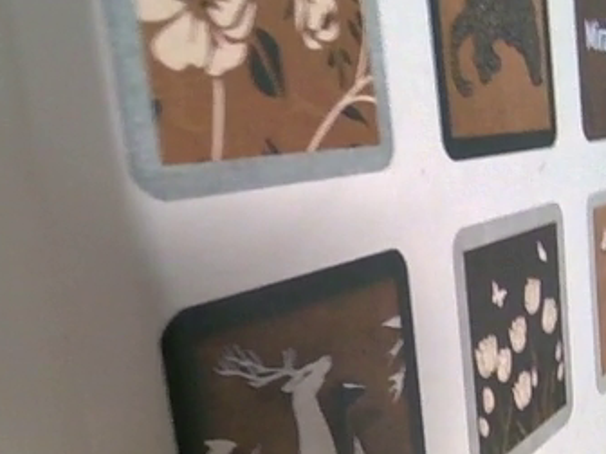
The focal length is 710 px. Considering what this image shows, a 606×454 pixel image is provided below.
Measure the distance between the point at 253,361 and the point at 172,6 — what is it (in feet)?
0.109

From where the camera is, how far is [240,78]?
0.228ft

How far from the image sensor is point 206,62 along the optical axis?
6.6cm

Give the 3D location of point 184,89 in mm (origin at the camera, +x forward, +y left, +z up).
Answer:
(64, 11, 12)

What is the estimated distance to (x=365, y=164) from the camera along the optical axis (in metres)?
0.084

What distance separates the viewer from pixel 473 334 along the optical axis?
0.330 feet

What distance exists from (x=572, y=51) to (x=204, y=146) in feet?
0.293

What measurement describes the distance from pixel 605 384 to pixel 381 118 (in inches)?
3.35

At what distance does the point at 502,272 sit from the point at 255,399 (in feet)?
0.177

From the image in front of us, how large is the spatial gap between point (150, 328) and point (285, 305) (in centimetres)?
1.6

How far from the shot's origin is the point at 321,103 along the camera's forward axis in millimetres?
78

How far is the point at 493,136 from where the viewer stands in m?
0.108

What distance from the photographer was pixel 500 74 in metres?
0.110

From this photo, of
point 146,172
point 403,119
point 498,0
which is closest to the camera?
point 146,172

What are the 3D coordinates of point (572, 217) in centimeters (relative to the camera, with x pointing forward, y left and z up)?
(13.0, -4.7, 0.1)

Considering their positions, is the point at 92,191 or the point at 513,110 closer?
the point at 92,191

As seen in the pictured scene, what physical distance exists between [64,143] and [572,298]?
9.7 cm

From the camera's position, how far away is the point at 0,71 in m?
0.070

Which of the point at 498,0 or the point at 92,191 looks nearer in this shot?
the point at 92,191

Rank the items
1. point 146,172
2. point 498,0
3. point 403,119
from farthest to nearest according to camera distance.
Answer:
point 498,0 → point 403,119 → point 146,172

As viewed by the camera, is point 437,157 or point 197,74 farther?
point 437,157

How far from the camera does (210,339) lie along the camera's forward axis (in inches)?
2.51

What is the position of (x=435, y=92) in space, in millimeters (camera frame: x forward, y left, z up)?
(96, -17, 17)
